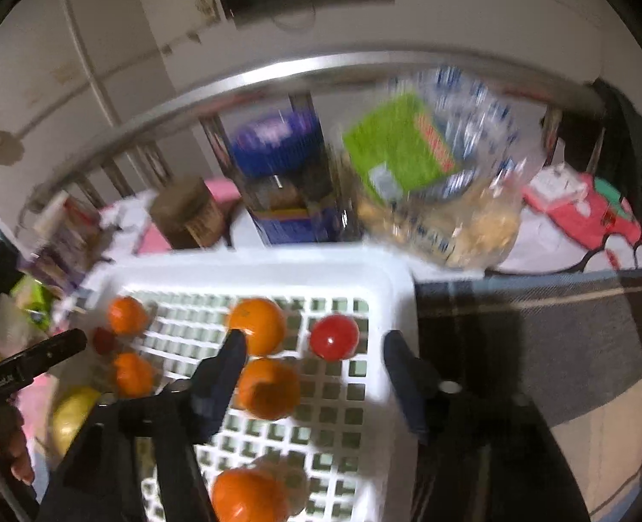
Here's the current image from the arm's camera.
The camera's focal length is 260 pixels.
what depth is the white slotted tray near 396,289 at 0.163 m.
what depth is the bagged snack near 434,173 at 0.162 m.
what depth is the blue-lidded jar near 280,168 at 0.154 m.
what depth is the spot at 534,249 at 0.198 m.
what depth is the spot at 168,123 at 0.323 m.
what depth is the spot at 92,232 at 0.355 m.
